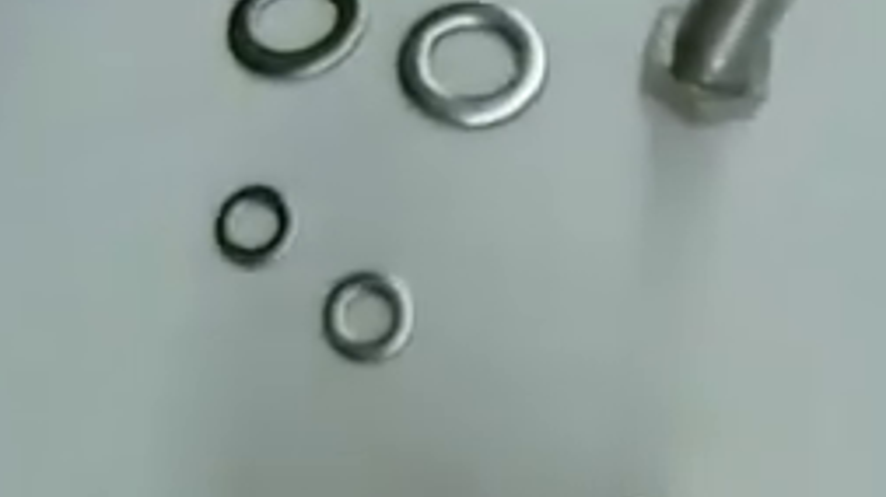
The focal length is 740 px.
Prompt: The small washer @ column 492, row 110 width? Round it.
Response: 3 cm

